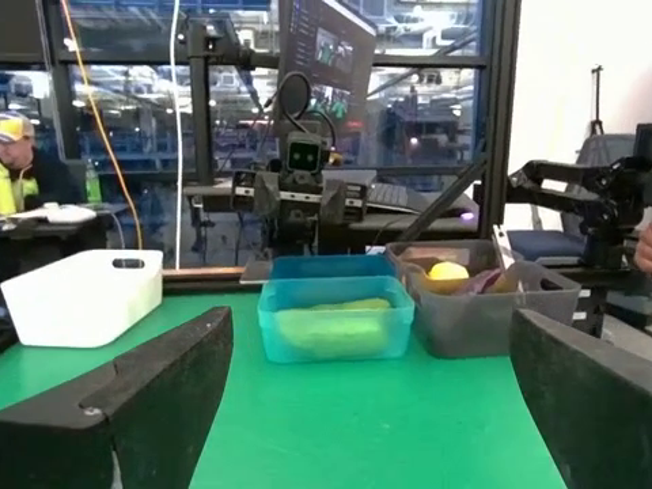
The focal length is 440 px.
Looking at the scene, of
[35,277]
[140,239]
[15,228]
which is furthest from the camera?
[140,239]

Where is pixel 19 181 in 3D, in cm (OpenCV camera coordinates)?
(-176.2, -36.3, 255.4)

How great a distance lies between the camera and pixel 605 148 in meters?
2.46

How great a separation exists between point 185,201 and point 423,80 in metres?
2.66

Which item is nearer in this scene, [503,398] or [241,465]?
[241,465]

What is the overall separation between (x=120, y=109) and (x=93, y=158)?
44.5 cm

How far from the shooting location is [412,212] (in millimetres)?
1222

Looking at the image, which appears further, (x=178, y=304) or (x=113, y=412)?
(x=178, y=304)

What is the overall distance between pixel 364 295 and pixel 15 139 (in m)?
2.73

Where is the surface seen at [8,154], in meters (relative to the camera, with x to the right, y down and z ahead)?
(-1.813, -0.516, 2.539)

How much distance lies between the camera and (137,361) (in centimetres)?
7.6

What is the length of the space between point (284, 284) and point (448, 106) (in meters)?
3.23

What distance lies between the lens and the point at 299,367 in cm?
53.5

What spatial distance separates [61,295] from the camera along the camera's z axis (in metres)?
0.58

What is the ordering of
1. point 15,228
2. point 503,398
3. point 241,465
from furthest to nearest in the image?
point 15,228, point 503,398, point 241,465

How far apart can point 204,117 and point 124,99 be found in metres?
2.59

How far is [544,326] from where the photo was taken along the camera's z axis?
0.10m

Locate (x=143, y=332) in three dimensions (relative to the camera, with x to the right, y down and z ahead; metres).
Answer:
(-0.264, 0.127, 0.640)

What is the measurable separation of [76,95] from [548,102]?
3514 mm

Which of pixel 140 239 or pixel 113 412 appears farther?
pixel 140 239

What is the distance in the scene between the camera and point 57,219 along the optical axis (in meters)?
2.34

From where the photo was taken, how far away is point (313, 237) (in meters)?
0.75

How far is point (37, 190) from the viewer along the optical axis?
267.3cm
